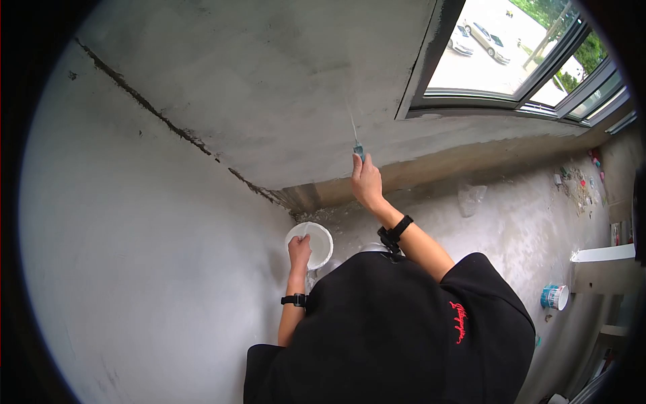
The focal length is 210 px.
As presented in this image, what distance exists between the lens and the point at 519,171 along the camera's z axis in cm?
156.3

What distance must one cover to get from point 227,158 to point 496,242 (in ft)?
6.994

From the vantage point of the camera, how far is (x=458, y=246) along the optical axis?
4.853 feet

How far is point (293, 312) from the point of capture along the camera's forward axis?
1.565 ft

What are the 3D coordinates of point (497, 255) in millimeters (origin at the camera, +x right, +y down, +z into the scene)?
(1561, 400, 1489)

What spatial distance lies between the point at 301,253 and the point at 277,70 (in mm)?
459

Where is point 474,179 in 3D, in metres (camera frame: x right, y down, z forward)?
(1.254, -0.305, 1.525)

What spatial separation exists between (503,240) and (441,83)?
171.4 cm

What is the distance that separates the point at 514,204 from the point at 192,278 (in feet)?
8.292

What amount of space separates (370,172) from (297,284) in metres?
0.343

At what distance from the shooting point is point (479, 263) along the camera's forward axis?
299mm

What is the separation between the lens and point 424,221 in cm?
140.2

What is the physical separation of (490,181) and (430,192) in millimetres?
786

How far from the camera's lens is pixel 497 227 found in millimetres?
1519

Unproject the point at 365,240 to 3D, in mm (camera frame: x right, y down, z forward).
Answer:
(245, 208, 1617)

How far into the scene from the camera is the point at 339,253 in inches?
60.66

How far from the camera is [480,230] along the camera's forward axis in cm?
153.9

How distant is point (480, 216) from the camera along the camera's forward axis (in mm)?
1555
